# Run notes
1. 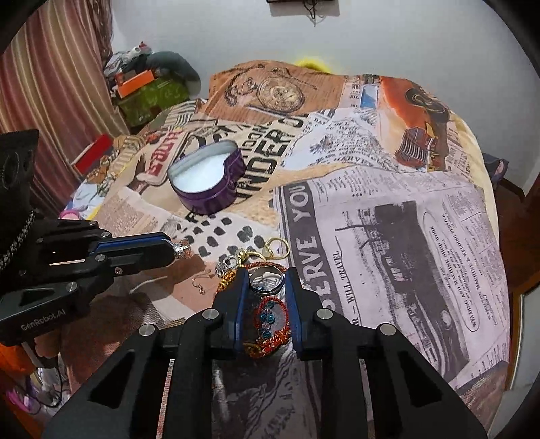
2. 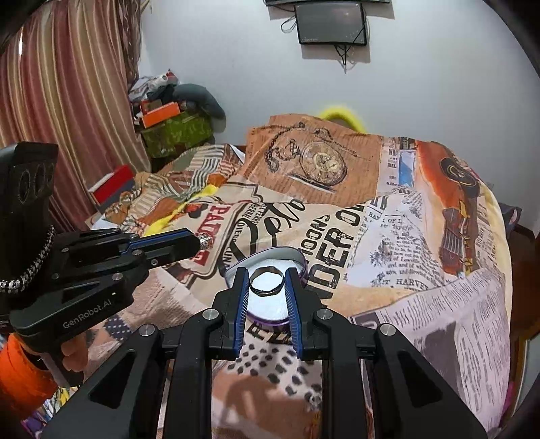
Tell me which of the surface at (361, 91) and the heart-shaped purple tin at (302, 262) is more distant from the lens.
the surface at (361, 91)
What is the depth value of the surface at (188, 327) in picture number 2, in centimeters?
6.9cm
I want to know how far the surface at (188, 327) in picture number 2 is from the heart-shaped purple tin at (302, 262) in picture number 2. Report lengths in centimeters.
19.1cm
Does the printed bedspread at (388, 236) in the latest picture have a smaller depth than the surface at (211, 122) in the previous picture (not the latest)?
yep
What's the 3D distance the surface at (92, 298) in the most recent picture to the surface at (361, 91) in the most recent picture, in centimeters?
138.4cm
